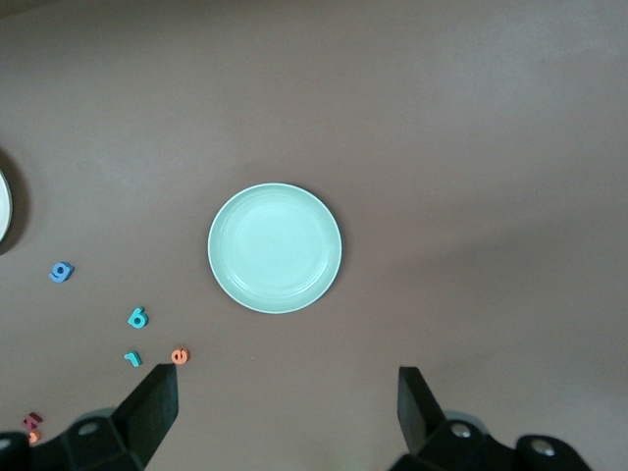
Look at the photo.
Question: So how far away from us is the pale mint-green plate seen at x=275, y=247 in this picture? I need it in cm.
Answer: 58.3 cm

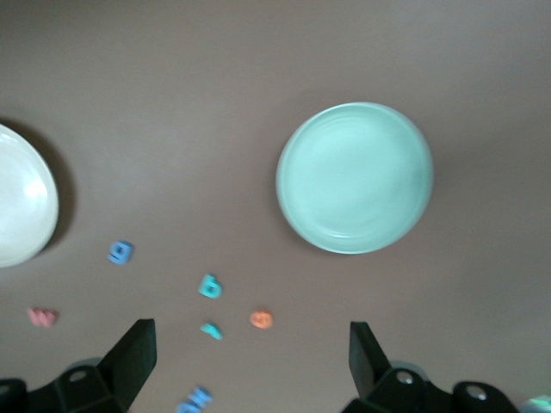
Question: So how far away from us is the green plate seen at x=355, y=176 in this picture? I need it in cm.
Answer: 45.0 cm

